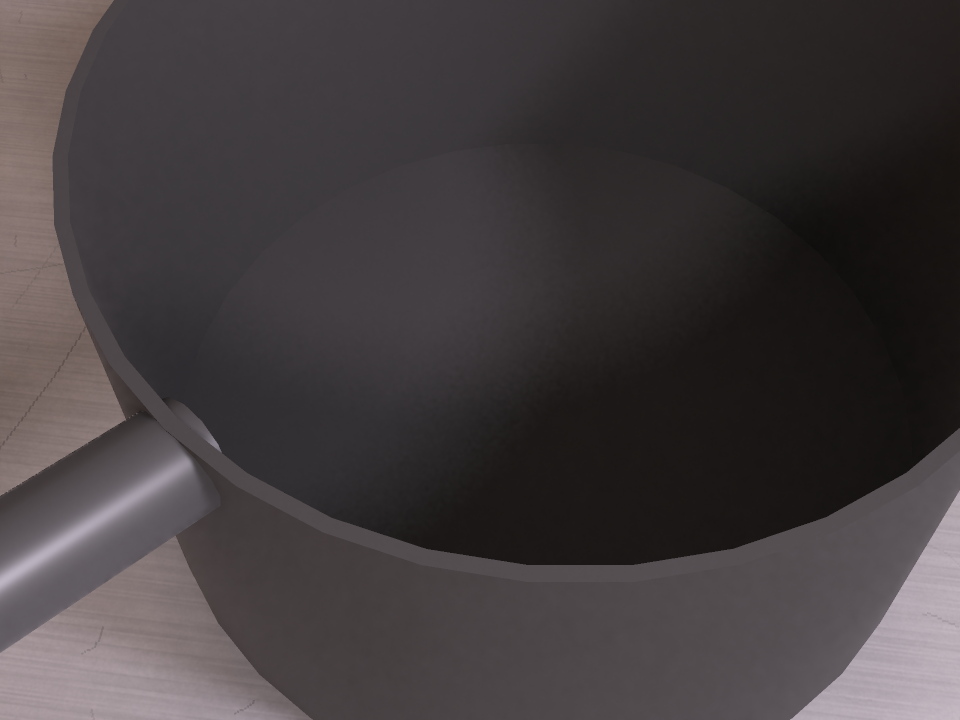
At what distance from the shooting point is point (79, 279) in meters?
0.281

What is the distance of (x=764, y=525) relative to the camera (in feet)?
1.236

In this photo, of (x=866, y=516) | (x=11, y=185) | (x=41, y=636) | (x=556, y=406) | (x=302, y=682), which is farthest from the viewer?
(x=11, y=185)

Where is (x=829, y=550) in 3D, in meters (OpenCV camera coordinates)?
(0.059, 0.032, 0.258)

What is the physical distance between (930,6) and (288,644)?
0.197 metres

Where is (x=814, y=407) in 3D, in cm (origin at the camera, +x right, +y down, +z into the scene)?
(8.7, 1.2, 39.6)

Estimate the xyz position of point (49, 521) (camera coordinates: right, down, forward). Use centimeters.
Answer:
(-7.0, 2.6, 24.8)

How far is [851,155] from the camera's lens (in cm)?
39.1

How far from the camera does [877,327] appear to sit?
0.409 m

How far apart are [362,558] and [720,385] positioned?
169 millimetres

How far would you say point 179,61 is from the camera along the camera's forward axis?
35.0 centimetres

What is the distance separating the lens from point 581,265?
0.422m

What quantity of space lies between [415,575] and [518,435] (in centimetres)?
14.1

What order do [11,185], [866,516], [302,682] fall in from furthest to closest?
1. [11,185]
2. [302,682]
3. [866,516]

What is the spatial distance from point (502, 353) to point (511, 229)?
42mm

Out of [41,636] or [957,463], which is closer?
[957,463]

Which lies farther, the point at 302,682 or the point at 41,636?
the point at 41,636

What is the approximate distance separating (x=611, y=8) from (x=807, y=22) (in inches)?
2.12

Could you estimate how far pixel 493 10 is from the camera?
1.325 ft

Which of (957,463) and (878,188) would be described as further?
(878,188)

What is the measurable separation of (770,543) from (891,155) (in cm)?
15.8

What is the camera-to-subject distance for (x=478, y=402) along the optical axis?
39.7 cm

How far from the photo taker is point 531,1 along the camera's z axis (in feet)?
1.320
